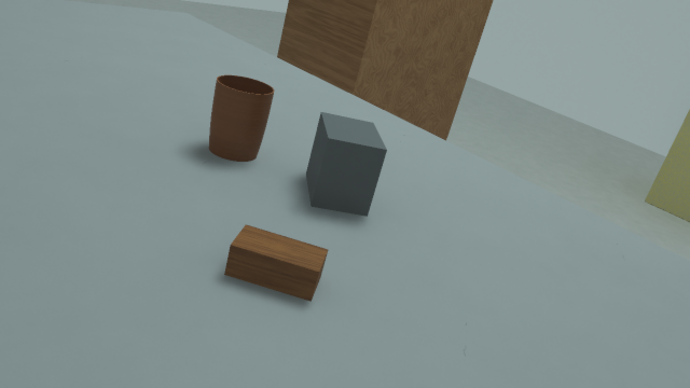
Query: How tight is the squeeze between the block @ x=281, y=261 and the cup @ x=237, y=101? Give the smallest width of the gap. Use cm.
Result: 15.2
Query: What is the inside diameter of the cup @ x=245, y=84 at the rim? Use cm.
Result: 4.8
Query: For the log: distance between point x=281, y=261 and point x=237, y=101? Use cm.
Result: 19.5
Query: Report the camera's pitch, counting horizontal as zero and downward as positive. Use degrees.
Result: 23
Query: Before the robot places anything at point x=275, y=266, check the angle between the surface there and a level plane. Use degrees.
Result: 90
